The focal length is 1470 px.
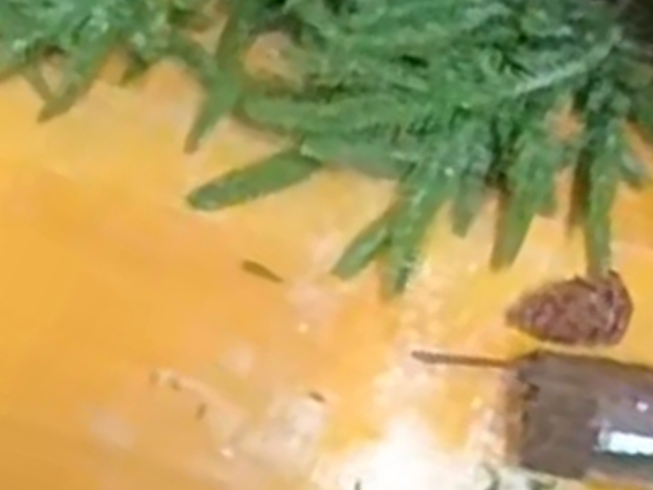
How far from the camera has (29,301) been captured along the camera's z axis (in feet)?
1.544

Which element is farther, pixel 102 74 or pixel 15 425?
pixel 102 74

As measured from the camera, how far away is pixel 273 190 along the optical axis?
1.649 feet

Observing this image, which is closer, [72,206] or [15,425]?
[15,425]

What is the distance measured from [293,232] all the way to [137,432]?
0.291 ft

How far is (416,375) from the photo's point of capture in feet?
1.524

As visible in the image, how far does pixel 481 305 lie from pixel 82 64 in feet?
0.515

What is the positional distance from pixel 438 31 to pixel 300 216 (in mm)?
77

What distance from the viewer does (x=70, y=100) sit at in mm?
509

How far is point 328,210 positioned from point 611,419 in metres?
0.124

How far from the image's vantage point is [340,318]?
1.557 feet

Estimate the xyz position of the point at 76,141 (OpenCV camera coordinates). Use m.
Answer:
(-0.087, -0.036, 0.513)

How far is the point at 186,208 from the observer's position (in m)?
0.496

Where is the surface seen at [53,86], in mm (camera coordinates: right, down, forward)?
(-94, -55, 511)

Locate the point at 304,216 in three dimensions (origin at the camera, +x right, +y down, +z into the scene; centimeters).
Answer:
(-0.8, -0.9, 49.6)

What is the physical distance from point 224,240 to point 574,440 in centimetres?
13.5

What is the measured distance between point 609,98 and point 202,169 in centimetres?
14.2

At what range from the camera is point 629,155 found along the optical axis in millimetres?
512

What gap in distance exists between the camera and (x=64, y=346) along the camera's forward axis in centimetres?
46.1

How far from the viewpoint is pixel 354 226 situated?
0.495 meters
